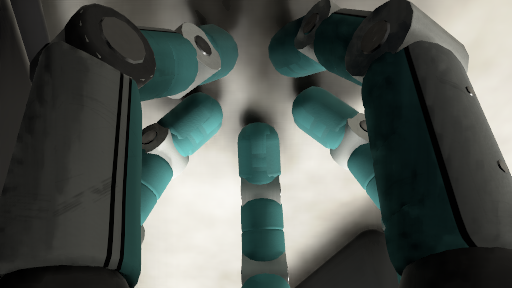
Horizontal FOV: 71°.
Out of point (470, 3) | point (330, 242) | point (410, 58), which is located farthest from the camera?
point (330, 242)

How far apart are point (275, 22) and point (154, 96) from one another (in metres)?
0.064

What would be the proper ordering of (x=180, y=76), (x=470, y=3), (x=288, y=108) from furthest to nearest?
1. (x=288, y=108)
2. (x=470, y=3)
3. (x=180, y=76)

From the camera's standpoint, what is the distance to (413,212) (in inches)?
1.92

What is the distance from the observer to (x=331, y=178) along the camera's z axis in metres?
0.183

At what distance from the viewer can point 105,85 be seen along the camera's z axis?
0.061m

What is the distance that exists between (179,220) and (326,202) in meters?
0.083

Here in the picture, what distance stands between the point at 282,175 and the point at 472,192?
137 mm

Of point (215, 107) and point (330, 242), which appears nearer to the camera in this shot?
point (215, 107)

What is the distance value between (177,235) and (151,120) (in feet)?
0.275

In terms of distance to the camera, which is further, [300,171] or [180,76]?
[300,171]

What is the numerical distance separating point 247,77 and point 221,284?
162mm

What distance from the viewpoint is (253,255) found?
0.462ft

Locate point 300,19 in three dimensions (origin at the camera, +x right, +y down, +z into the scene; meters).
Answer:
(0.014, -0.038, 0.110)

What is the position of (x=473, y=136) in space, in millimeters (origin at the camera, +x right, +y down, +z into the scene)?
(31, -1, 52)

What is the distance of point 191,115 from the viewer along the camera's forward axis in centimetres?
13.5

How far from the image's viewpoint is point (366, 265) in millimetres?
194

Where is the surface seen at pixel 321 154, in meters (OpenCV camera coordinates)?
(0.031, 0.005, 0.173)

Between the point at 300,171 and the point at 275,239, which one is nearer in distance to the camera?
the point at 275,239

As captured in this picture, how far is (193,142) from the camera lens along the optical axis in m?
0.137

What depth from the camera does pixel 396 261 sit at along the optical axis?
0.051 metres

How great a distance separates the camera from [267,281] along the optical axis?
132 mm
